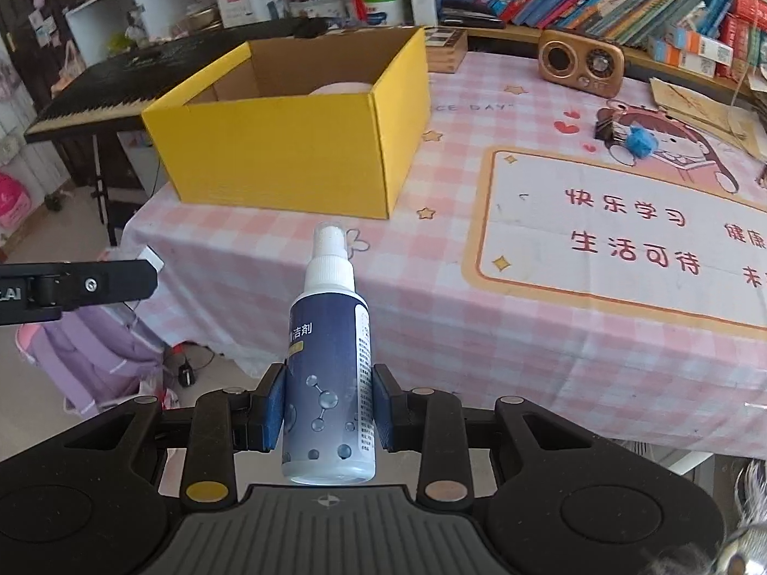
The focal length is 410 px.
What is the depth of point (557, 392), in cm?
29.4
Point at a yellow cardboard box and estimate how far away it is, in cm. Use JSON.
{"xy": [239, 134], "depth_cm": 33.0}
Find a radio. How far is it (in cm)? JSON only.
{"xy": [584, 63], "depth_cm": 44.6}
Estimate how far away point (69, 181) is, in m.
2.250
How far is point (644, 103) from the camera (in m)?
0.441
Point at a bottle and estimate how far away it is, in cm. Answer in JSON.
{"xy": [327, 410], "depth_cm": 11.5}
